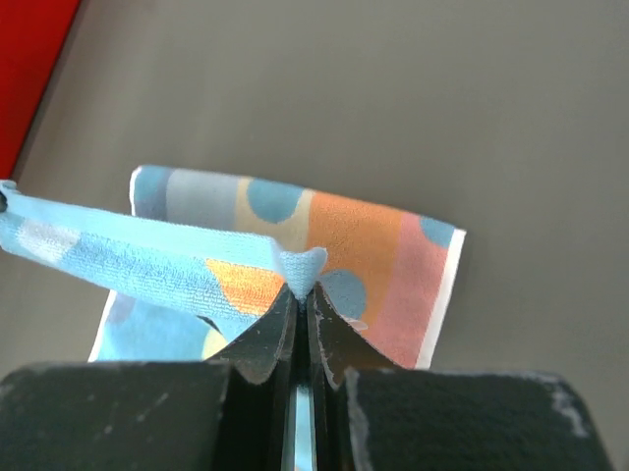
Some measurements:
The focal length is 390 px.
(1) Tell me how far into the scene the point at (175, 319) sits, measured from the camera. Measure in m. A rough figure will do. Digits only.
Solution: 0.29
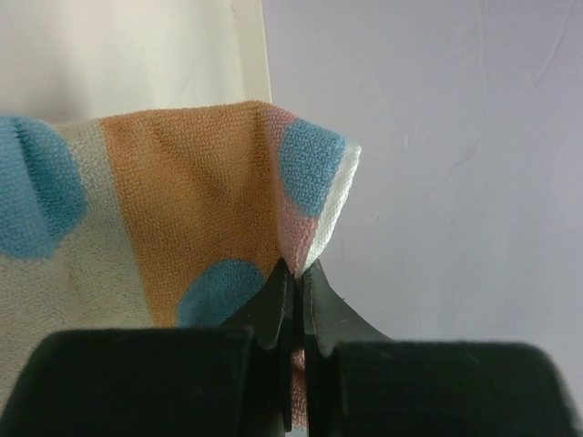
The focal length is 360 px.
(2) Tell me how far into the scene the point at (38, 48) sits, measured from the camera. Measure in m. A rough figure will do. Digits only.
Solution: 0.13
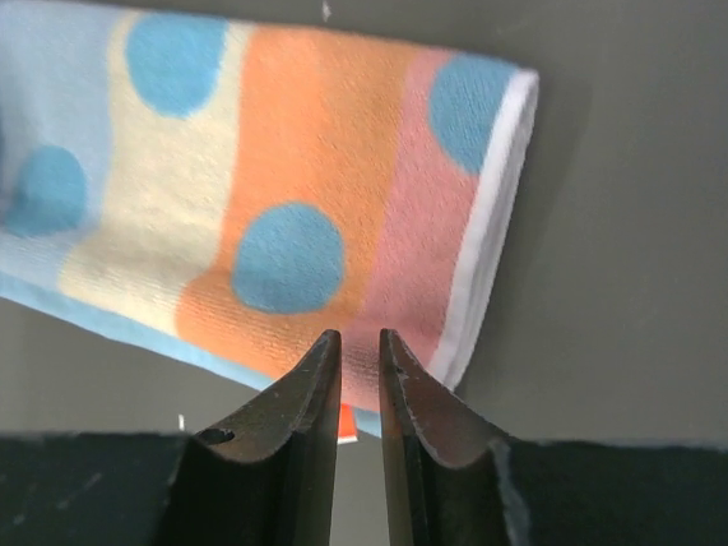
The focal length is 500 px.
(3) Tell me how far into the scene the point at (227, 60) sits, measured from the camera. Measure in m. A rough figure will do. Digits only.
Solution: 0.18
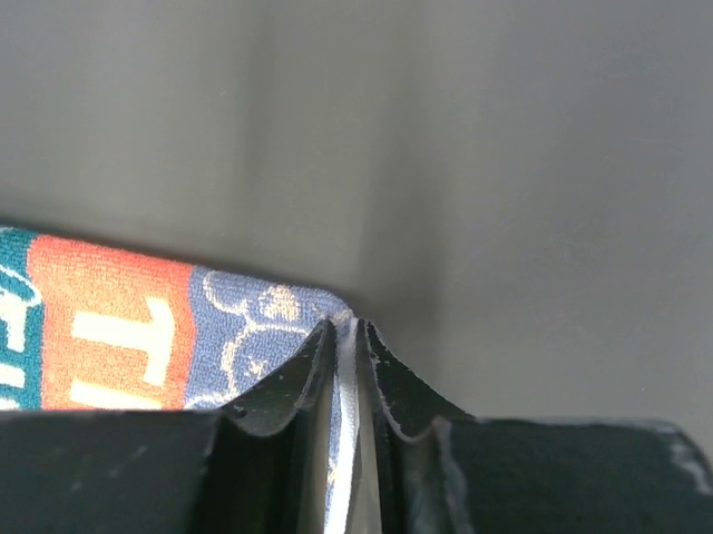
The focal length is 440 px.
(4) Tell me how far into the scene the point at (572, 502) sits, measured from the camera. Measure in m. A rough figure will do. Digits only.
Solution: 0.03
